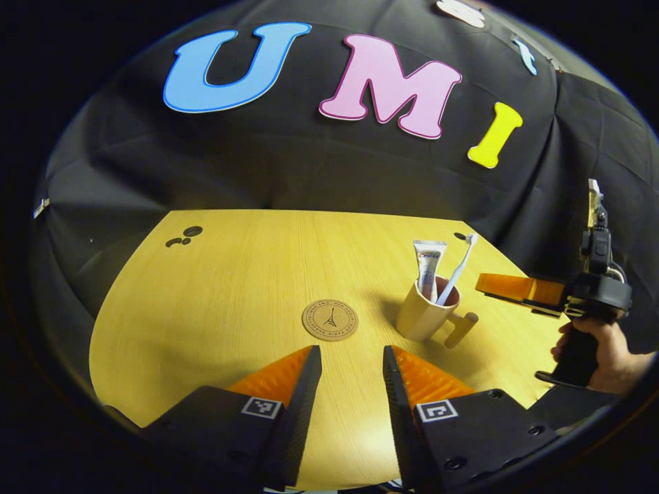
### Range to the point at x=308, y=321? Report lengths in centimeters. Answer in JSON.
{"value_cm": 33}

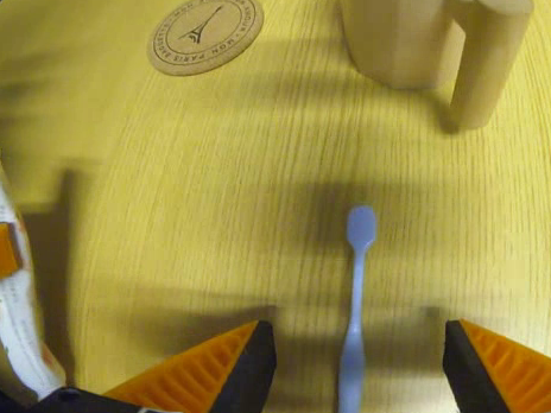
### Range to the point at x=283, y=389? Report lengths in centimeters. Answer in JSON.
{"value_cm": 16}

